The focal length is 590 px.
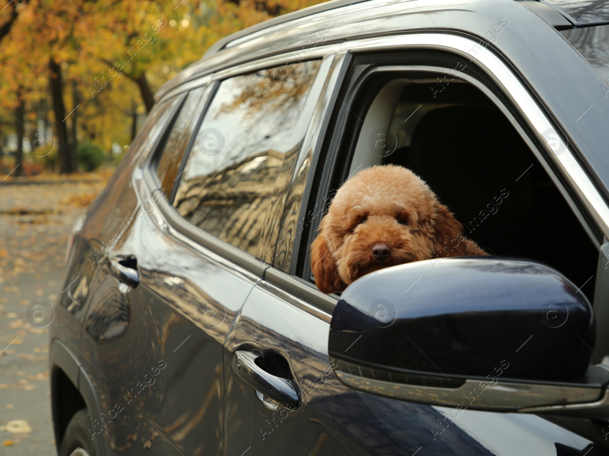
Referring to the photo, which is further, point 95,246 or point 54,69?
point 54,69

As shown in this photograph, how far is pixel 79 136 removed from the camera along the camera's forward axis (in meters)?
52.4

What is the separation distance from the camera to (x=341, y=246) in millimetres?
1691

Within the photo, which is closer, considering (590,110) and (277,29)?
(590,110)

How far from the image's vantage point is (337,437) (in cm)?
128

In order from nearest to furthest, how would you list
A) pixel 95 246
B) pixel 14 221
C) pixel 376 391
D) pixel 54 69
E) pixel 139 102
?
pixel 376 391 → pixel 95 246 → pixel 14 221 → pixel 54 69 → pixel 139 102

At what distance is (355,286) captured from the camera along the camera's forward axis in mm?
1069

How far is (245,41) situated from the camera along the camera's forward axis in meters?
2.76

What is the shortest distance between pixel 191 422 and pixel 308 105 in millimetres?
1048

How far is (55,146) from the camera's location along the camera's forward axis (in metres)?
31.8

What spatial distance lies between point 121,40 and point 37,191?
13406 mm

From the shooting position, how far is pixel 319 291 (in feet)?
5.46

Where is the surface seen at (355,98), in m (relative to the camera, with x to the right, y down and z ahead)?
(0.15, -0.39, 1.78)

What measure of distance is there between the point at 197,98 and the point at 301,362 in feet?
5.54

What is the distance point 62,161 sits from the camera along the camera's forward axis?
27.7m

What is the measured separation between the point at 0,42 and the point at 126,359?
13.0 metres

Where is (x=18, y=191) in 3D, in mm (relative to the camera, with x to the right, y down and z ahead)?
(-11795, -1517, 24337)

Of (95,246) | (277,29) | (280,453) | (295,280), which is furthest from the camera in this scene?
(95,246)

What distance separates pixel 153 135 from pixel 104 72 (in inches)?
195

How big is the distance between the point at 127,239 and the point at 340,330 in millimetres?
1774

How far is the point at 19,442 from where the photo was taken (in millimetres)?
4473

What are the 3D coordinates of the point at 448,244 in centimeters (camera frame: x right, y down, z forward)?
(42, 5, 174)

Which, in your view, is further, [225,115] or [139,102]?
[139,102]
